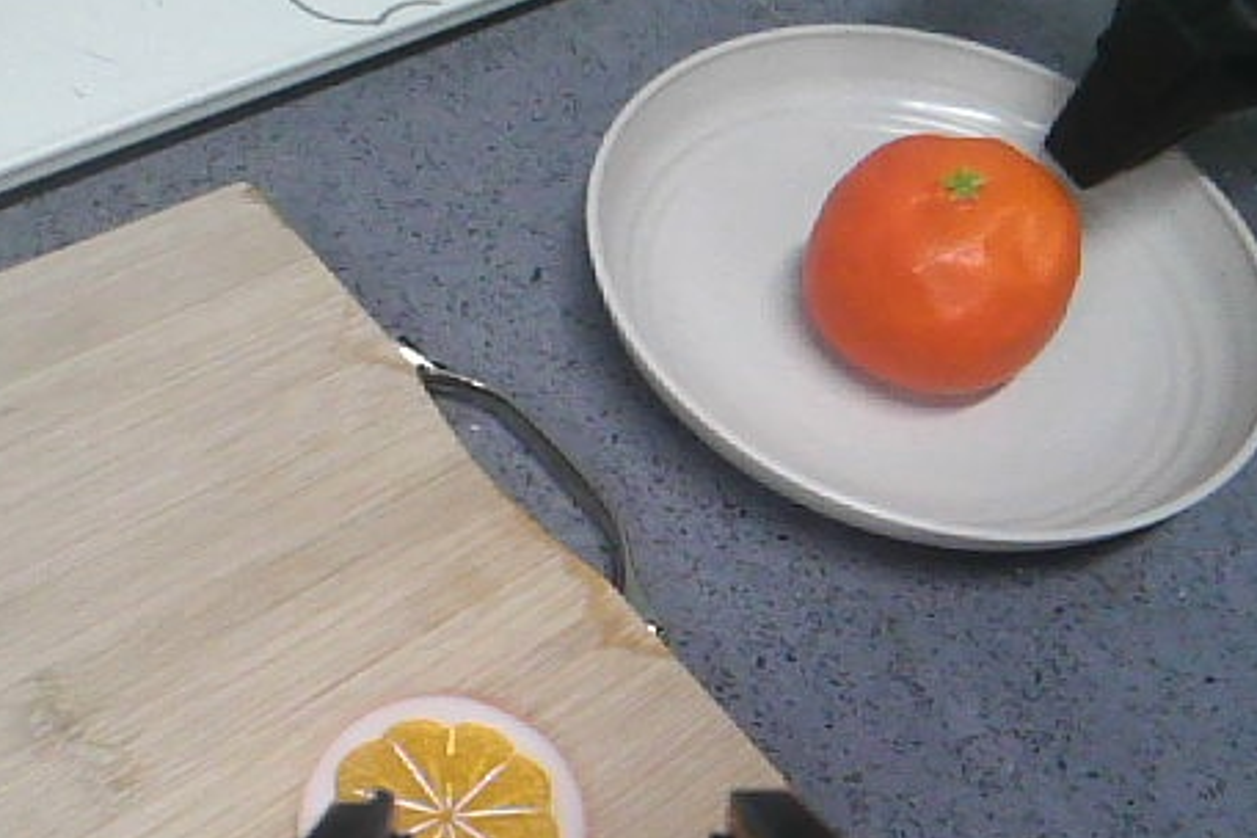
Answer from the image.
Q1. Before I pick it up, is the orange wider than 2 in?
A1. yes

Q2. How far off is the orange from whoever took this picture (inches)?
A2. about 13.9 in

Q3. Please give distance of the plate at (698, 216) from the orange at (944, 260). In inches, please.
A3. about 3.5 in

